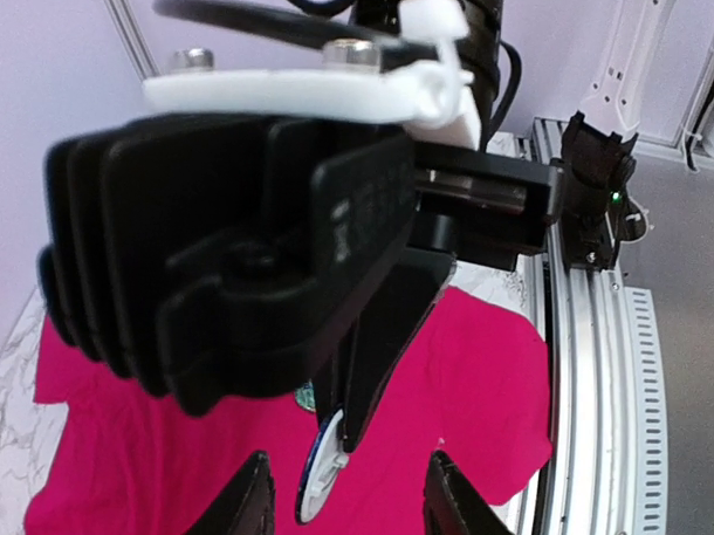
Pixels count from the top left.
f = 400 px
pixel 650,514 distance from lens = 257 mm
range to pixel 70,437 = 354 mm
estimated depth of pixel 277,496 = 311 mm
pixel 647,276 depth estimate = 405 mm
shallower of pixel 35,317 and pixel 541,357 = Pixel 541,357
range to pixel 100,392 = 385 mm
